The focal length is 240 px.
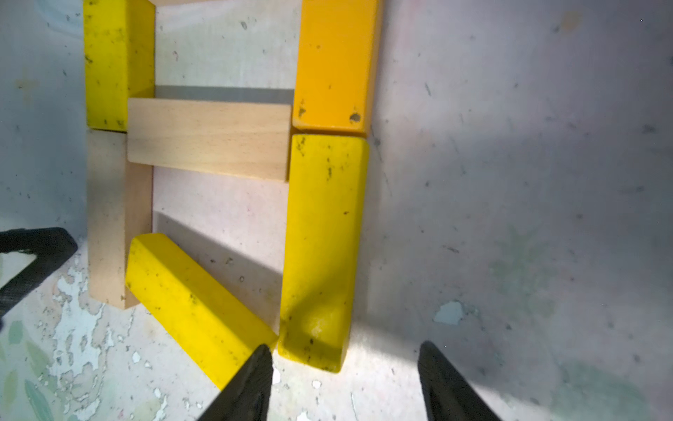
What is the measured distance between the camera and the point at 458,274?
0.321 feet

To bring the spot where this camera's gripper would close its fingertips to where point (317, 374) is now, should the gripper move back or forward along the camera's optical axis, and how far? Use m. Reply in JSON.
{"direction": "forward", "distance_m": 0.025}

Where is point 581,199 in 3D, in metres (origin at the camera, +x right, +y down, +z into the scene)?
(0.087, -0.006, 0.085)

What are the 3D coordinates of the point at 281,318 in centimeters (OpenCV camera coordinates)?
(-2.5, 4.1, 10.4)

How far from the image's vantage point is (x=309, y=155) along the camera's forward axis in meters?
0.093

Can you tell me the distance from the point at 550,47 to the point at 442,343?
112 millimetres

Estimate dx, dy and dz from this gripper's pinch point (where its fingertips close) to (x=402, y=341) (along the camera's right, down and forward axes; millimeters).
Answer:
(28, 1, 12)

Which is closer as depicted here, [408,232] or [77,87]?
[408,232]

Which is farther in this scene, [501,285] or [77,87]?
[77,87]

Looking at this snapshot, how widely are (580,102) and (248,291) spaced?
15.8 centimetres

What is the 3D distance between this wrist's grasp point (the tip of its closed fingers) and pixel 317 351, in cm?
1.2

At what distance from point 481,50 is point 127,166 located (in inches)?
6.67

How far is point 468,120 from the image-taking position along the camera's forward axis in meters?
0.092

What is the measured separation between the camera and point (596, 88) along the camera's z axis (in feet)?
0.265

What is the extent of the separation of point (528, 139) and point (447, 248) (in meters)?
0.048

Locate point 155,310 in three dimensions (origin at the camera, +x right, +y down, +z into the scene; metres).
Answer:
(-0.095, 0.045, 0.122)

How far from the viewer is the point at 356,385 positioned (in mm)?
115

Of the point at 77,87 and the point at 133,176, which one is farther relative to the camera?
the point at 77,87

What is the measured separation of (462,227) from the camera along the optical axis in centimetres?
9.6

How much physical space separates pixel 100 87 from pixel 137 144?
0.114ft

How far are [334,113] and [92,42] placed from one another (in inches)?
5.26

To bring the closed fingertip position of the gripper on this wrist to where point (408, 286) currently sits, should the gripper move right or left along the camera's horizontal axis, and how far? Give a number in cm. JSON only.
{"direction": "right", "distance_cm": 3.0}

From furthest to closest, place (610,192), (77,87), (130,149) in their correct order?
(77,87), (130,149), (610,192)

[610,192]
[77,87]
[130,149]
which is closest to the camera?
[610,192]

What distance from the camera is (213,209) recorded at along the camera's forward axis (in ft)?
0.417

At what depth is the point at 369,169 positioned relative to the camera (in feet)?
0.339

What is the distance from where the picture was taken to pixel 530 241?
90 millimetres
